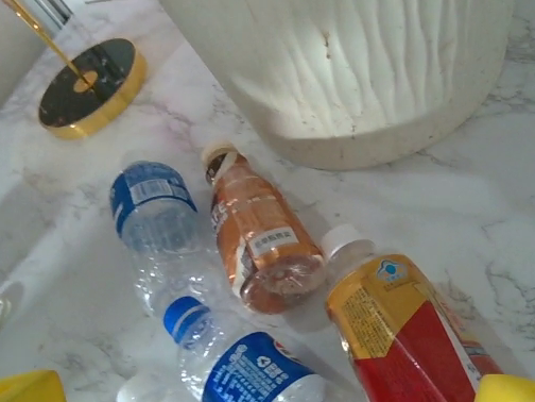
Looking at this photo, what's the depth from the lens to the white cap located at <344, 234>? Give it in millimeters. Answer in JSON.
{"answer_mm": 249}

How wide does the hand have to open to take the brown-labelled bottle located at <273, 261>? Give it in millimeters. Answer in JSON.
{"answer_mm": 54}

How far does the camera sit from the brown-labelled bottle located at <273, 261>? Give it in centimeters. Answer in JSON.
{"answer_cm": 24.1}

